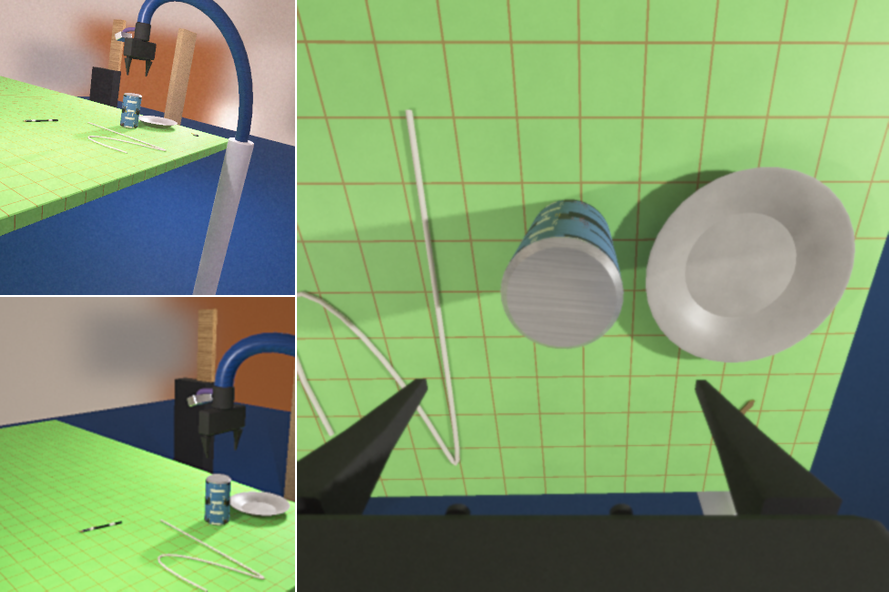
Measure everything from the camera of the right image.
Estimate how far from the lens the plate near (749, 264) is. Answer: 314 mm
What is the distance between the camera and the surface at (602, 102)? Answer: 266 mm
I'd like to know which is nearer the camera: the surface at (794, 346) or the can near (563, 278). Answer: the can near (563, 278)
